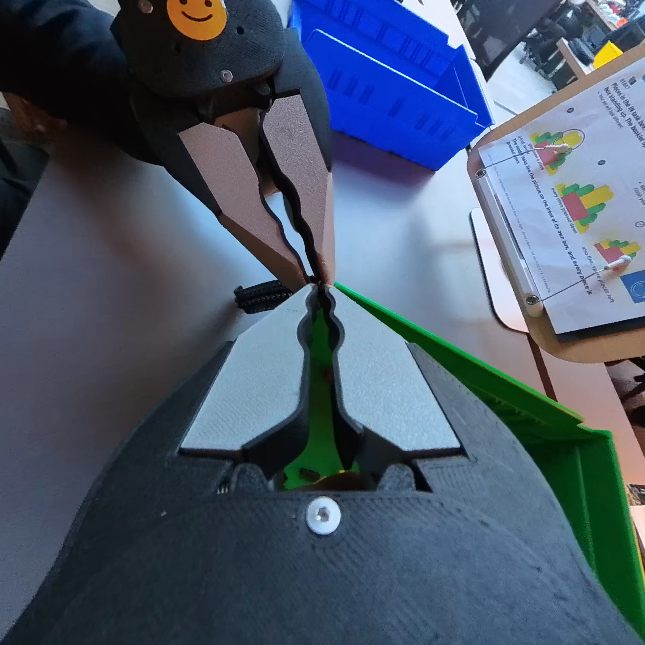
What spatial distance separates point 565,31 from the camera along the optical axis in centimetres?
361.8

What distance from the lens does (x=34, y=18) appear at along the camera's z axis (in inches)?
8.00

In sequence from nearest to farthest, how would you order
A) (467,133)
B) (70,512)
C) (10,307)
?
1. (70,512)
2. (10,307)
3. (467,133)

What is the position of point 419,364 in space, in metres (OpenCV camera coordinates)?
(0.029, 0.012, 0.088)

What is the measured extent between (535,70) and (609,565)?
576.4 centimetres

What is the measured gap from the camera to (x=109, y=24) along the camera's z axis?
217 mm

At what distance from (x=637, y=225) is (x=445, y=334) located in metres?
0.219

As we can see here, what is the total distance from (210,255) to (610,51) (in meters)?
2.767

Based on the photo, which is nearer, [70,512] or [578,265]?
[70,512]

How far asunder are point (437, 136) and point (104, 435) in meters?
0.536

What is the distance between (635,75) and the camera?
1.070ft

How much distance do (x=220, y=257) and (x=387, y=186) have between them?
0.931 feet

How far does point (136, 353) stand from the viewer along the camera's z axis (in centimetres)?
22.4

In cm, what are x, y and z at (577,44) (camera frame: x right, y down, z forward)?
(149.3, -163.1, 166.3)

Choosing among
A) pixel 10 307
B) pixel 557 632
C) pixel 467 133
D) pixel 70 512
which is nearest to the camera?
pixel 557 632

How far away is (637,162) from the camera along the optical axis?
31.1cm

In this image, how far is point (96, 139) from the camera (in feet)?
0.898

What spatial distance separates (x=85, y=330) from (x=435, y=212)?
1.512 feet

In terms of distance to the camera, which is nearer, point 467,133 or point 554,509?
point 554,509

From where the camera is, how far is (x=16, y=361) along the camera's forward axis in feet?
0.639

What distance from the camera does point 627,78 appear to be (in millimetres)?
330

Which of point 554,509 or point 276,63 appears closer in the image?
point 554,509

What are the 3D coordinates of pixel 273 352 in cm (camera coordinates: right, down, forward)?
(-1.5, 0.9, 9.2)
